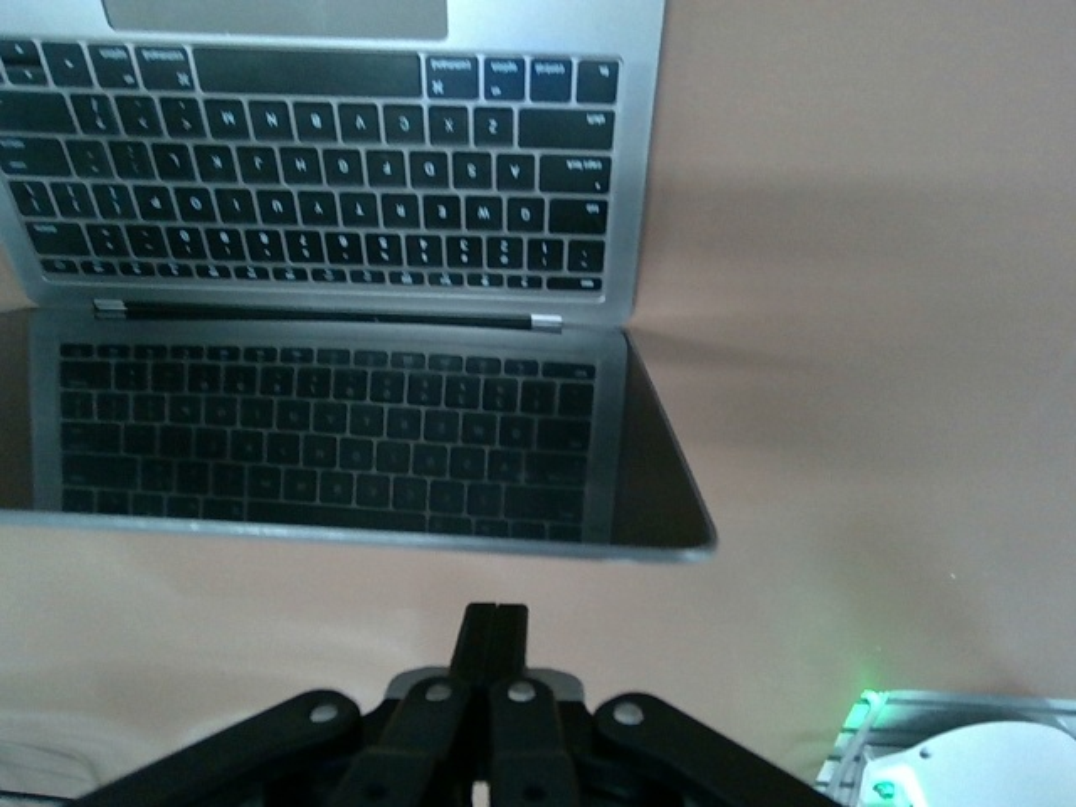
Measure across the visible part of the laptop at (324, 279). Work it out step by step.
Actual size ≈ 29.9 cm
Edges: (17, 279), (634, 279)
Size in the image = 634 - 17 = 617 px
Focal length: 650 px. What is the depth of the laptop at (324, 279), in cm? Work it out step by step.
Depth = focal length * actual size / size in the image = 650 * 29.9 / 617 = 31.5 cm
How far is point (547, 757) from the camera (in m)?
0.093
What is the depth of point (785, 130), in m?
0.279
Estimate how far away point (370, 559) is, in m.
0.417
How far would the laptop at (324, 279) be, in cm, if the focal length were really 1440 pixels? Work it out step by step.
Depth = focal length * actual size / size in the image = 1440 * 29.9 / 617 = 69.8 cm
